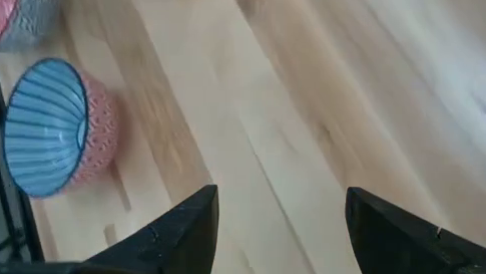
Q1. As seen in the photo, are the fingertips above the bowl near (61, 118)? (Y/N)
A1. N.

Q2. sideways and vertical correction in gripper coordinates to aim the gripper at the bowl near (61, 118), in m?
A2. Left: 0.20 meters; down: 0.03 meters.

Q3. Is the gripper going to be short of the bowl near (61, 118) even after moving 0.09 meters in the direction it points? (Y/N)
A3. Y.

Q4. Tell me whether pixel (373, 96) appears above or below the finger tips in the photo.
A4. Above.

